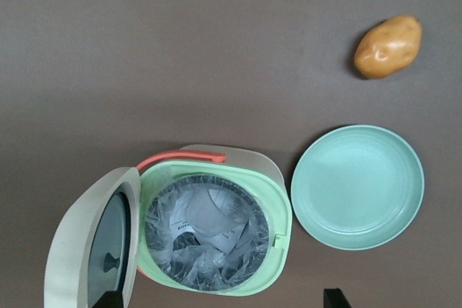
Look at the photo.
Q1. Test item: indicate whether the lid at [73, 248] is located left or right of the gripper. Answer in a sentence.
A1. Relative to the gripper, the lid at [73, 248] is on the left.

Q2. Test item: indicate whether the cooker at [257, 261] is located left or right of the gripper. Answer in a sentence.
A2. Relative to the gripper, the cooker at [257, 261] is on the right.

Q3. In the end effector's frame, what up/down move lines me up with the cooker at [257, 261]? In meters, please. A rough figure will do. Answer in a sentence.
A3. The up/down offset of the cooker at [257, 261] from the tool axis, in gripper coordinates, is 0.07 meters down.

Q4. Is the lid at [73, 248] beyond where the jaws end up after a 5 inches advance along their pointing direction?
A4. no

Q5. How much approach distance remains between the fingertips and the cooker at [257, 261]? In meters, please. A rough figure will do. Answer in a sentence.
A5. The approach depth from the fingertips to the cooker at [257, 261] is about 0.21 meters.

